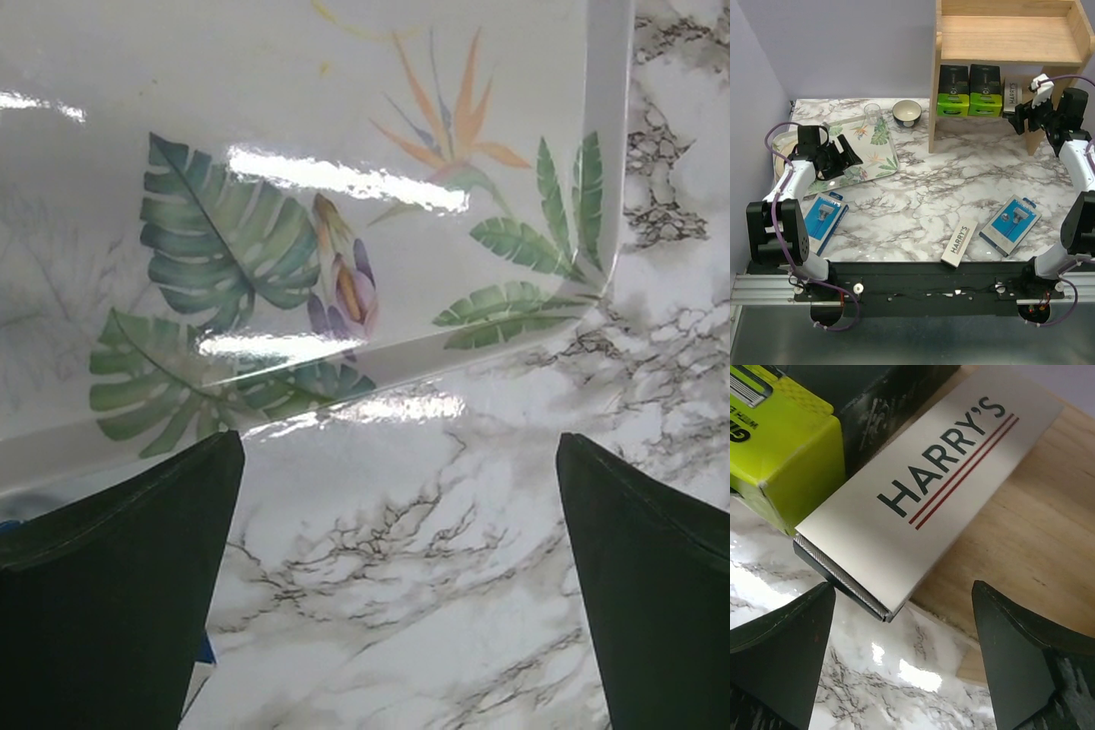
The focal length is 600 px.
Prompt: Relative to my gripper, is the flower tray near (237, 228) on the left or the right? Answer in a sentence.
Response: To grasp the flower tray near (237, 228), the jaws have to slide left.

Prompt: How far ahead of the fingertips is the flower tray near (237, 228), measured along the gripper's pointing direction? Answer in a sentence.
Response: The forward offset of the flower tray near (237, 228) from the gripper's fingertips along the approach axis is 81 mm.

